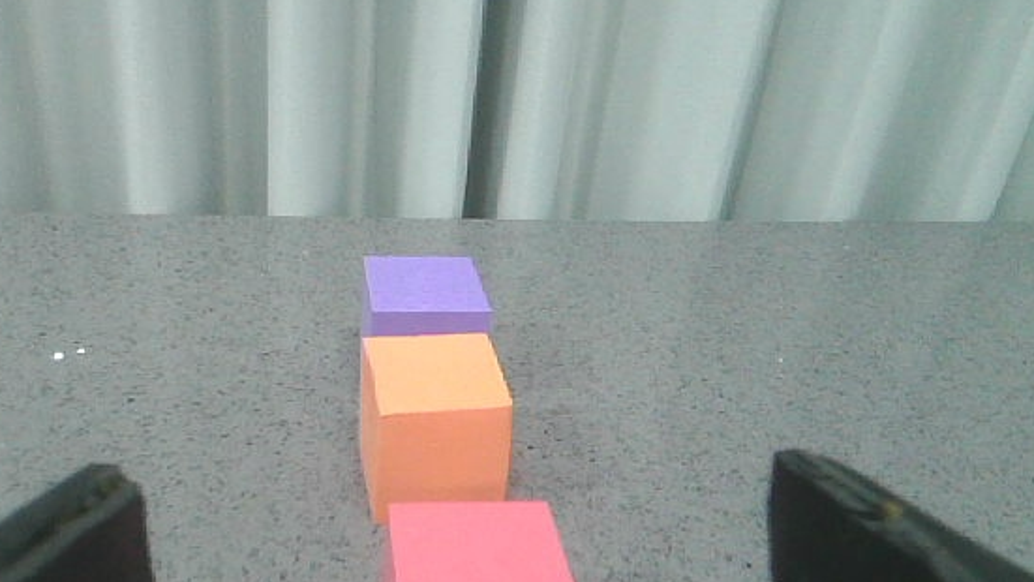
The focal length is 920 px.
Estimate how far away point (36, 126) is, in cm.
65.1
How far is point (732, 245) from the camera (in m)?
0.696
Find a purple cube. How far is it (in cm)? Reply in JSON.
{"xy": [417, 295], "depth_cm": 46.9}
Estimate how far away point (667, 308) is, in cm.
60.2
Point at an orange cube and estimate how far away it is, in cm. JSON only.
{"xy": [434, 389], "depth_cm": 39.6}
